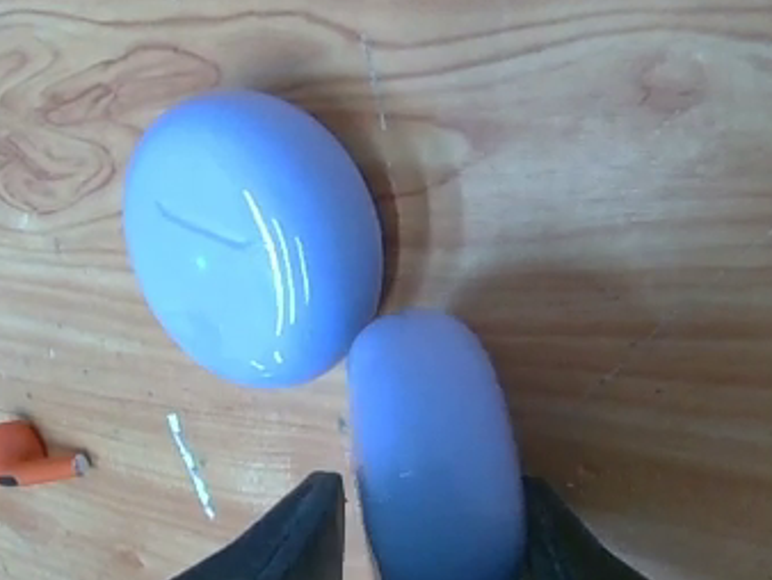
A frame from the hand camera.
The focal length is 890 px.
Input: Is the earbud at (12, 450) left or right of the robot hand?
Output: Confirmed: left.
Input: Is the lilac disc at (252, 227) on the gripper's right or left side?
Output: Left, I think.
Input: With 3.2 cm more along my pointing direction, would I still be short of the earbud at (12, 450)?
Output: Yes
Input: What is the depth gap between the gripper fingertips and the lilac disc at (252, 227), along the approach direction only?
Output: Roughly 2 cm ahead of the tips.
